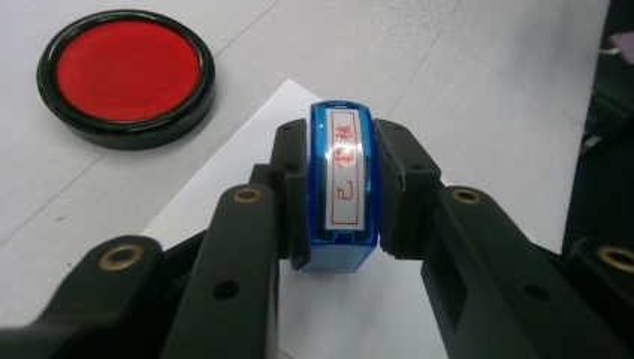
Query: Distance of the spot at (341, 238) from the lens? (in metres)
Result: 0.093 m.
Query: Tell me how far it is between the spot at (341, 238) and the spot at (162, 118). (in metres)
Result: 0.090 m.
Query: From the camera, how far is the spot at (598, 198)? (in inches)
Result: 7.4 in.
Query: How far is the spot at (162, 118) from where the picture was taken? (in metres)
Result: 0.132 m.
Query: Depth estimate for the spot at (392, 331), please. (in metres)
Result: 0.128 m.
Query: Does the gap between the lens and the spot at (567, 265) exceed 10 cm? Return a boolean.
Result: False
